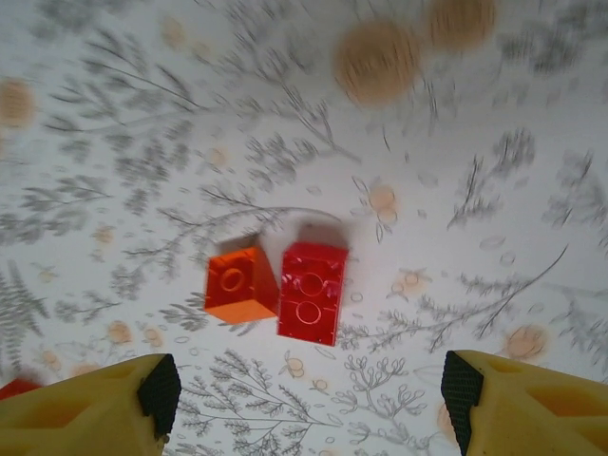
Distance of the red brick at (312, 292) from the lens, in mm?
187 mm
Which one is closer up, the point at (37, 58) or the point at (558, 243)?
the point at (558, 243)
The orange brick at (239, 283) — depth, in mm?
196 mm
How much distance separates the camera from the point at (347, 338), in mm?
216 mm
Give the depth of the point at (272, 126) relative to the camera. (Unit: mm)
194 mm
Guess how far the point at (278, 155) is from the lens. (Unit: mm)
197 mm
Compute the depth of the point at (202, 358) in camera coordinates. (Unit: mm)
244 mm
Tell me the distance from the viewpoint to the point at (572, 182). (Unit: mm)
169 mm
